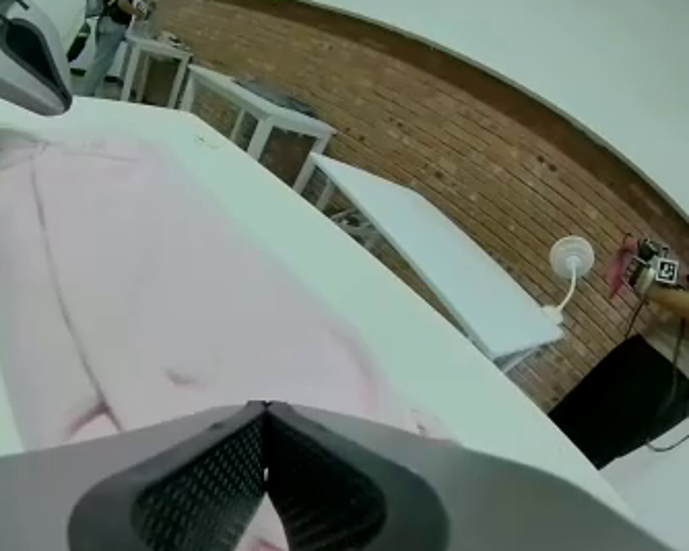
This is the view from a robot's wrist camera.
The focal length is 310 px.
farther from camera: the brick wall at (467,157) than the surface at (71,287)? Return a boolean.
True

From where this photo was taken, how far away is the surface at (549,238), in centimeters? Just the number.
148.5

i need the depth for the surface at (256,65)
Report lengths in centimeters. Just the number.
195.3

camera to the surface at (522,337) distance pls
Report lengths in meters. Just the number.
0.665

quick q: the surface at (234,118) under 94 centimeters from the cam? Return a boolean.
False

